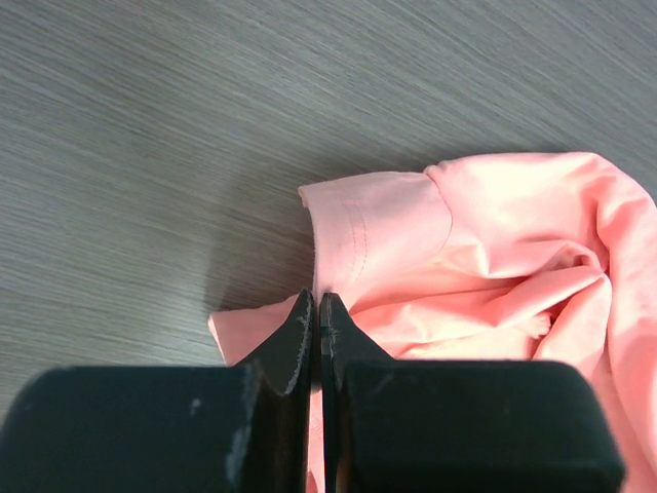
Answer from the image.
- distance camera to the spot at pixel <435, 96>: 12.9 inches
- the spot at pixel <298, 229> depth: 12.1 inches
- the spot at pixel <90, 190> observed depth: 10.2 inches
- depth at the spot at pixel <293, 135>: 11.6 inches
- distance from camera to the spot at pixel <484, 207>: 13.0 inches
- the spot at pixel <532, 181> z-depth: 13.6 inches
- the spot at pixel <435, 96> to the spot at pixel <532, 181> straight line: 4.4 inches
